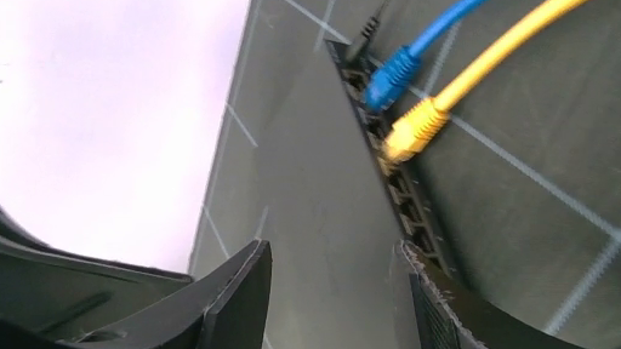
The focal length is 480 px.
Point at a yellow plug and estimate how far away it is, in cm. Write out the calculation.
Pixel: (412, 131)
Edge pixels: (398, 119), (426, 145)
Apparent span = sqrt((426 - 398)^2 + (145 - 119)^2) = 38 px
Actual span ≈ 1.7 cm
Distance from the camera = focal length * actual span / apparent span = 480 * 1.7 / 38 = 21.5 cm
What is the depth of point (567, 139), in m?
0.161
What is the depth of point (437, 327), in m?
0.098
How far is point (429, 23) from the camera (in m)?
0.215
